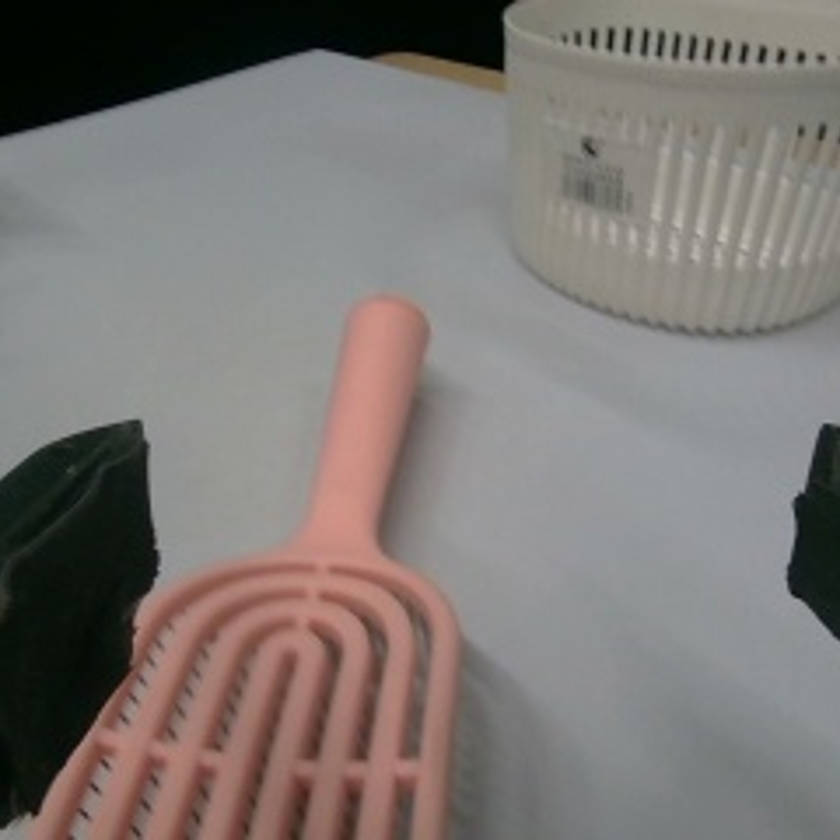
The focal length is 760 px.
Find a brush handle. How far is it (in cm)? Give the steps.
Position in the image: (386, 330)
Opposite edges: (327, 417), (402, 434)
Apparent size = √((402 - 327)² + (434 - 417)²) = 77 px
Real size ≈ 2.3 cm
Distance = focal length · real size / apparent size = 760 · 2.3 / 77 = 22.7 cm
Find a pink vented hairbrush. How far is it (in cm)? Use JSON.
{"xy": [267, 733], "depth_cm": 14.3}
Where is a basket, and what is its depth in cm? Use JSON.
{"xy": [719, 113], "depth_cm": 23.8}
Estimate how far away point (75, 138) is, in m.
0.54
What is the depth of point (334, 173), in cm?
45.6
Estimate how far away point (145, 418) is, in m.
0.28
